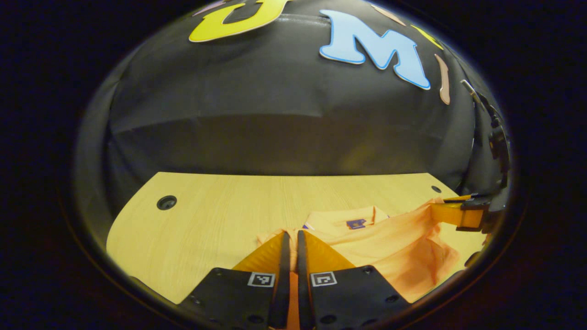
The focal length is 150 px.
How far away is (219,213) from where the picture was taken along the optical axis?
0.25 m

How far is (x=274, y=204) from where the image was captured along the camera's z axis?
0.964 ft

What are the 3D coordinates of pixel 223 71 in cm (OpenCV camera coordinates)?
(-17.5, -27.5, 25.6)

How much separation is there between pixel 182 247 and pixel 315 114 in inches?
16.46

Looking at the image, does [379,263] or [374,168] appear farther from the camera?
[374,168]

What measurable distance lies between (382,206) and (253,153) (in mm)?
357

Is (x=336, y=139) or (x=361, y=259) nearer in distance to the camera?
(x=361, y=259)

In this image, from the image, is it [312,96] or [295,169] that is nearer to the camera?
[312,96]

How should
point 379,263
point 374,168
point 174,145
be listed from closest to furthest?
point 379,263 < point 174,145 < point 374,168

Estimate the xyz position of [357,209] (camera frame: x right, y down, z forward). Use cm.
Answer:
(13.6, 9.9, 28.1)

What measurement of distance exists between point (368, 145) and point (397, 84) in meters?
0.25

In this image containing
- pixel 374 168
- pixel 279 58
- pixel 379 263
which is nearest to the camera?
pixel 379 263

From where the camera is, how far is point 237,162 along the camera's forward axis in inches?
14.59

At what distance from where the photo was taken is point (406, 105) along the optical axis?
0.32 metres

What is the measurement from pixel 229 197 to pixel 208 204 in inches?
2.05

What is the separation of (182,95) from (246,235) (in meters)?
0.42

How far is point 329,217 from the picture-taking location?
26.1 cm

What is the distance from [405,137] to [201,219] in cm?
61.7

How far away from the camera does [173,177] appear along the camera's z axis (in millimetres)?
324

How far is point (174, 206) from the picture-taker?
23.2cm

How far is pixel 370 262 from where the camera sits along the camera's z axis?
0.15 metres

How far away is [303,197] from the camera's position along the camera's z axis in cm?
32.1

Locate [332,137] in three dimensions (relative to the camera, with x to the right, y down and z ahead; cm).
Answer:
(10.0, -9.2, 36.3)
